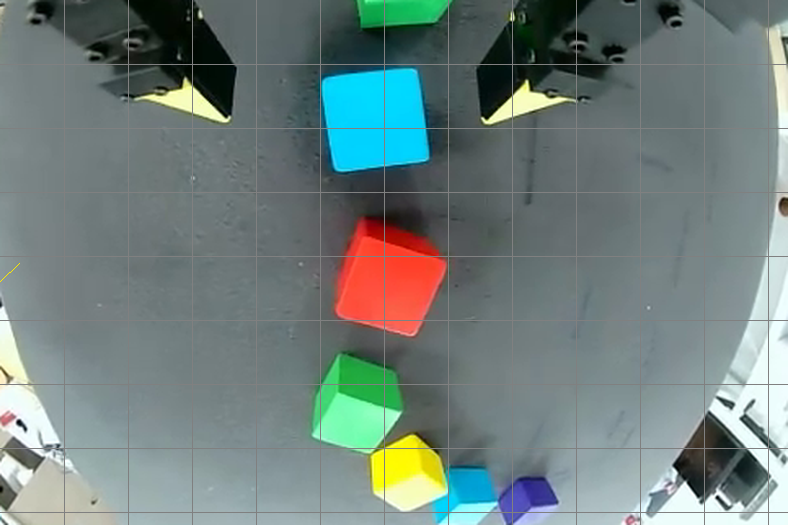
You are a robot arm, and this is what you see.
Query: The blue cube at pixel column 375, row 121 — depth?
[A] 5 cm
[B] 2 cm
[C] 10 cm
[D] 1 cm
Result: [C] 10 cm
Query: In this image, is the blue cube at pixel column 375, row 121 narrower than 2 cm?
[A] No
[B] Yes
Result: [A] No
